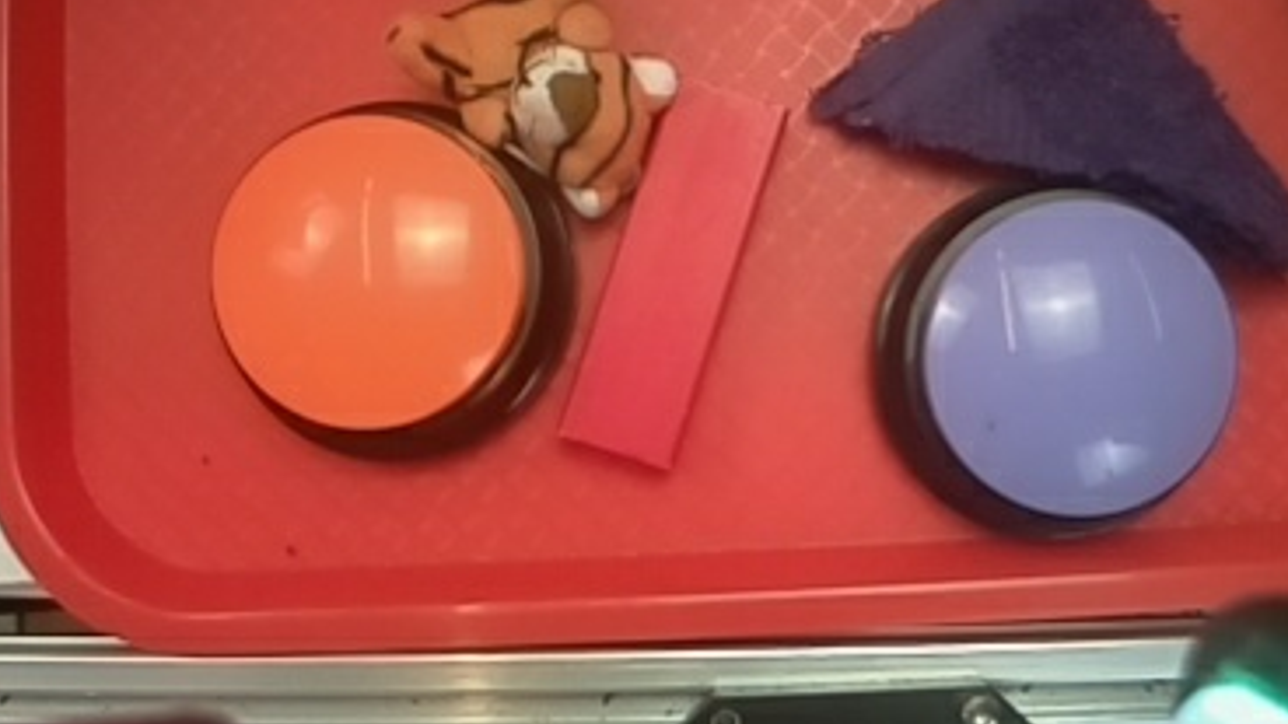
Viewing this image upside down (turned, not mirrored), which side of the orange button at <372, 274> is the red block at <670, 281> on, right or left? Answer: left
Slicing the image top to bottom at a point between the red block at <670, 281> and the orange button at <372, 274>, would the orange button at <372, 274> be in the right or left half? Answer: left
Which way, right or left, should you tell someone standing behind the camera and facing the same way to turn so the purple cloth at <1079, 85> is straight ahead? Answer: right
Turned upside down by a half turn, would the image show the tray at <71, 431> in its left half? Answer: no
